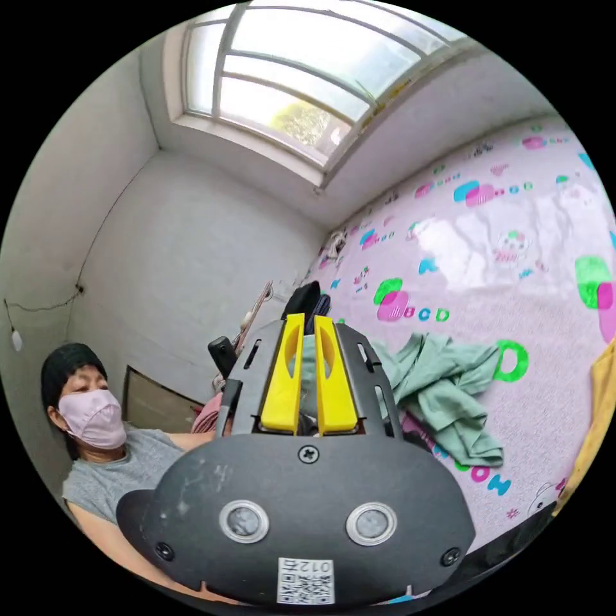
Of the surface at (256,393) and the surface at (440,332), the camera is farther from the surface at (440,332).
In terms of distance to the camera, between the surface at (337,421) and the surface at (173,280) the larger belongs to the surface at (173,280).
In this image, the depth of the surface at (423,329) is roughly 53.5 centimeters.
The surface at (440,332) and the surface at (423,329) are 7.0 centimeters apart.
